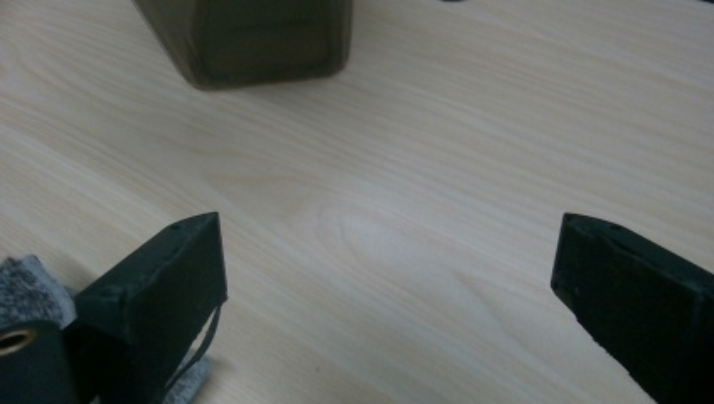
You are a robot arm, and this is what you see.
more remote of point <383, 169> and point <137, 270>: point <383, 169>
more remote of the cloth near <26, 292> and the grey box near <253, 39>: the grey box
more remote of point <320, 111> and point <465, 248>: point <320, 111>
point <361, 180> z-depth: 22.4cm
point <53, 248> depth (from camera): 20.2cm
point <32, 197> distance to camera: 21.9cm
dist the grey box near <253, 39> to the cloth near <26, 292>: 18.4cm
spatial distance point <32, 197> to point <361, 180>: 19.9cm
